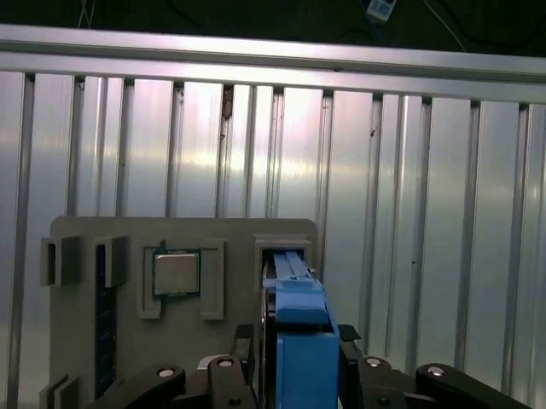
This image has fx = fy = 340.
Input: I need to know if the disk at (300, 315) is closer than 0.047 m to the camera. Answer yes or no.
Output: no
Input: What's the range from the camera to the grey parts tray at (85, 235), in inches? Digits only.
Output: 10.3
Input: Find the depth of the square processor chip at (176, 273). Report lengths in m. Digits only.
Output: 0.252
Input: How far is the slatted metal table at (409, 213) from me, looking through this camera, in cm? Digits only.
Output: 27.3
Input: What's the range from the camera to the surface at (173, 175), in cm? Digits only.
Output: 27.2
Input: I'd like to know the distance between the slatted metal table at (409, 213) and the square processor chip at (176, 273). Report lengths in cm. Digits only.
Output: 18.9
